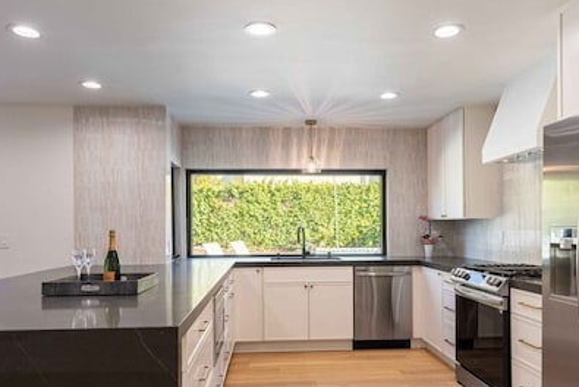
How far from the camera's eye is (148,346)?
146 cm

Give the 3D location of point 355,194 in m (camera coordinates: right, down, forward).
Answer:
(0.75, 0.02, 5.50)

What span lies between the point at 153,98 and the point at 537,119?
2.97m

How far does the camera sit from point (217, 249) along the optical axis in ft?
17.6

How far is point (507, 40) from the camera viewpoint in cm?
292

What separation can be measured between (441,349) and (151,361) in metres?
3.31

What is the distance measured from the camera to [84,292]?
7.04 feet

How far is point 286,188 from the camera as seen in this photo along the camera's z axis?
547cm

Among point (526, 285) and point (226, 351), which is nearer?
point (526, 285)

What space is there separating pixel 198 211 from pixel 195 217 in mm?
73

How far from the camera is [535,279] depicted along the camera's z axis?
2.86m

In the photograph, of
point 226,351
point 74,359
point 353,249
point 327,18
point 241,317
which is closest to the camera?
point 74,359

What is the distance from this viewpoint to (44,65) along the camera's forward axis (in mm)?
3366

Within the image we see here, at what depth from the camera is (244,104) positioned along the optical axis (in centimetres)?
442

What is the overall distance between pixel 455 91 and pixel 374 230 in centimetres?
198

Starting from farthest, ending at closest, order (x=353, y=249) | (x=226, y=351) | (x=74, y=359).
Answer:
(x=353, y=249) → (x=226, y=351) → (x=74, y=359)

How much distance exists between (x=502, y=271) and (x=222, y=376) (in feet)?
6.61

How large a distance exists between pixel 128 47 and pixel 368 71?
5.26 feet

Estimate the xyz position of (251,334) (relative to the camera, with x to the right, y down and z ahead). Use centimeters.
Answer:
(-36, 136, 458)

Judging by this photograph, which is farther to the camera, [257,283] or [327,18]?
[257,283]

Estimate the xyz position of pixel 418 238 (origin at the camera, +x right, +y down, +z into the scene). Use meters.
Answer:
(1.44, 0.51, 5.40)

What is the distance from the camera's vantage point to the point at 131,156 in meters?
4.43

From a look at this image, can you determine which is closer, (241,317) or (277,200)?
(241,317)
